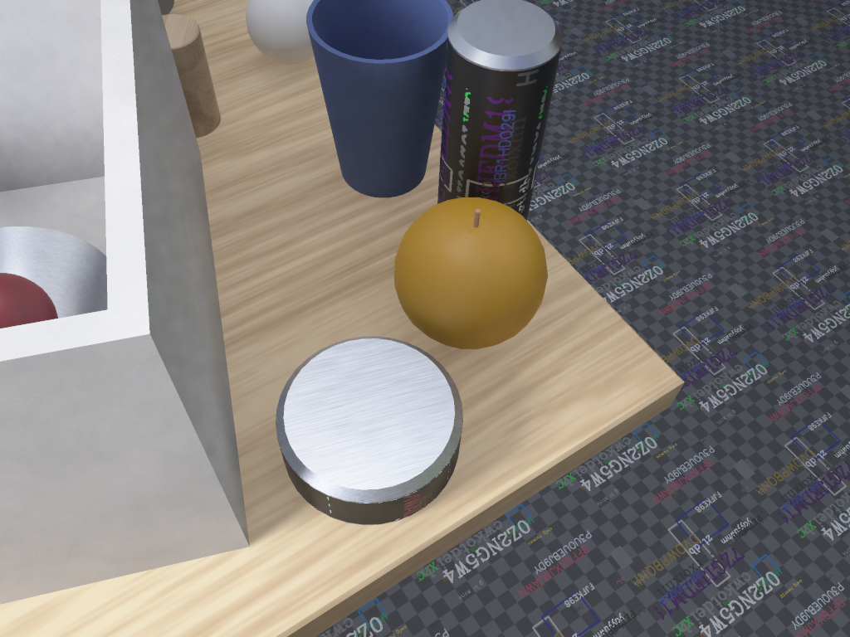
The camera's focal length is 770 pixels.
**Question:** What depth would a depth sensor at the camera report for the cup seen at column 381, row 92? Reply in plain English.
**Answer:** The range from the camera to the cup seen at column 381, row 92 is 397 mm.

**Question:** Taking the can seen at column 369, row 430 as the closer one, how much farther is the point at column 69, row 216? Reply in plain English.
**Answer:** The range offset of the point at column 69, row 216 beyond the can seen at column 369, row 430 is 111 mm.

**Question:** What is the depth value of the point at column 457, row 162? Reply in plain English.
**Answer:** In camera coordinates, the point at column 457, row 162 has a depth of 396 mm.

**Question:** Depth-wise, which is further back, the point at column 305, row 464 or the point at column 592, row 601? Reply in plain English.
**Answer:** Depth comparison of the point at column 305, row 464 and the point at column 592, row 601: the farther is the point at column 592, row 601.

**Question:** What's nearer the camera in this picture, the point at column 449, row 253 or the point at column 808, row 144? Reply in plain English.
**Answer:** Depth-wise, of the point at column 449, row 253 and the point at column 808, row 144, the nearer is the point at column 449, row 253.

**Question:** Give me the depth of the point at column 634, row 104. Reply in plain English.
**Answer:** The point at column 634, row 104 has a depth from the camera of 1693 mm.

